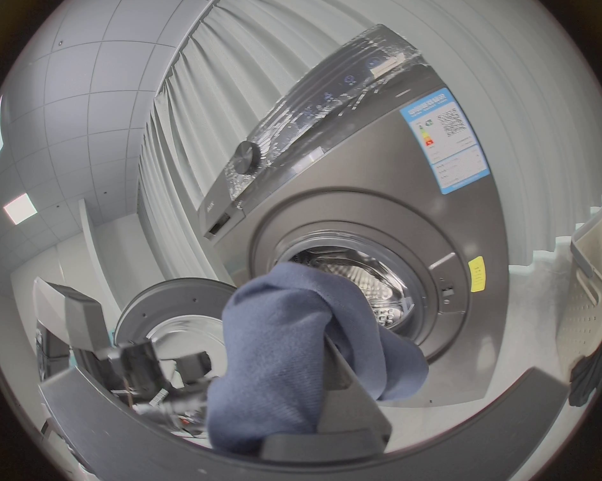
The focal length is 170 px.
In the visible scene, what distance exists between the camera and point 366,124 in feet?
0.539

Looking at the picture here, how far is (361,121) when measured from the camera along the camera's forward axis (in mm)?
166

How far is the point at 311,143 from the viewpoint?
0.206 meters

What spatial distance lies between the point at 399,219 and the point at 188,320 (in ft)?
1.486

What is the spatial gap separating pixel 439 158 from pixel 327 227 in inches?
7.10

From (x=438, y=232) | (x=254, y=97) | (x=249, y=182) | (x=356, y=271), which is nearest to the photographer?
(x=438, y=232)

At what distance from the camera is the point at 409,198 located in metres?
0.176

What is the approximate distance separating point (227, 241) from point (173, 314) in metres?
0.219

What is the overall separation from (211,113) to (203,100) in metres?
0.195

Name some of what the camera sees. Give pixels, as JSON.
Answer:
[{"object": "fabric", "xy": [276, 352]}, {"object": "dark garment", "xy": [585, 377]}]

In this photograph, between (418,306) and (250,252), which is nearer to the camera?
(418,306)

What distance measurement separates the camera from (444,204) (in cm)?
15.5

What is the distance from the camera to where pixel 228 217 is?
0.359m

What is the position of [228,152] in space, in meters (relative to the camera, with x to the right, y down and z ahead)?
(-0.473, -0.572, 0.943)

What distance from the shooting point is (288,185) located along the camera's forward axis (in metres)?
0.251

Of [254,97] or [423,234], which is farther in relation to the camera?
[254,97]

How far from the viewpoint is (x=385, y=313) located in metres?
0.519

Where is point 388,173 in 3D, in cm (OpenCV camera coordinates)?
(10.6, -8.1, 17.7)
